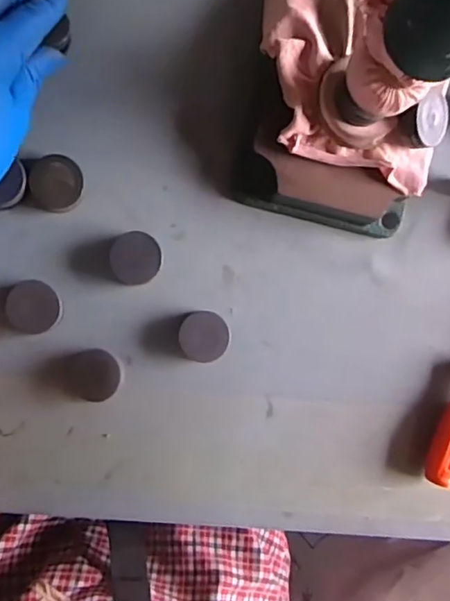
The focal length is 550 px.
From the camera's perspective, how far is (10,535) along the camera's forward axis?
415 mm

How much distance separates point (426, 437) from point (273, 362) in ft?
0.401

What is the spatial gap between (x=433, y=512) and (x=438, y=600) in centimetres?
33.1

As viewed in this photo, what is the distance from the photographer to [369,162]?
0.342 meters

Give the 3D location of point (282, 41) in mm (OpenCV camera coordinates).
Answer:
(34, -152, 335)

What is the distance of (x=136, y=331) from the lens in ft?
1.176

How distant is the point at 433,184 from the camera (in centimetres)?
38.2

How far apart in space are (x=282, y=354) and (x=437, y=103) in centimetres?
18.1

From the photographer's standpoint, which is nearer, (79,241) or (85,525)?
(79,241)

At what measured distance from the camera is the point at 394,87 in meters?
0.287

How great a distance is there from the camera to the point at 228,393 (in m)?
0.364

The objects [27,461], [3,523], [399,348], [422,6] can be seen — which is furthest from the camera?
[3,523]

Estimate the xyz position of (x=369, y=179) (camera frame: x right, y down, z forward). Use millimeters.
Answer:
(89, -74, 349)

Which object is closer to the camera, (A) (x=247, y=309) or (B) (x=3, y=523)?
(A) (x=247, y=309)

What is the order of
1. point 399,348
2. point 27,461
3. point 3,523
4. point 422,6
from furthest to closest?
1. point 3,523
2. point 399,348
3. point 27,461
4. point 422,6

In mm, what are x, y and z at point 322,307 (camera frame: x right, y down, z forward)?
(66, 5, 379)

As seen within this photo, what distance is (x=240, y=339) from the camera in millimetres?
368

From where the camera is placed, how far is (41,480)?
0.343m

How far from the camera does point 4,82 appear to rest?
295 millimetres

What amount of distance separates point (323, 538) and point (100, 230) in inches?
24.52

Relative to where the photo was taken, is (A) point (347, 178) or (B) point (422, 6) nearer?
(B) point (422, 6)

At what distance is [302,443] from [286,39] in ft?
0.831

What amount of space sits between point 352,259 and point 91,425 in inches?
8.16
